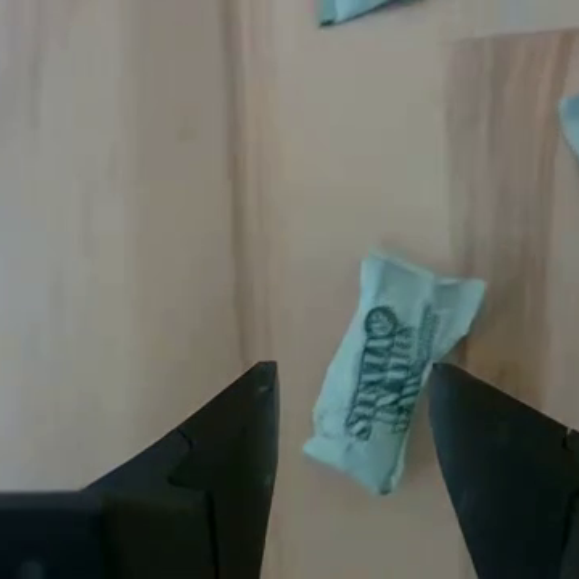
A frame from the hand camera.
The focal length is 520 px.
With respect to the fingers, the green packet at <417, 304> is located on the right.
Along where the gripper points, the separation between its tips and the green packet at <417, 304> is 2.6 centimetres.
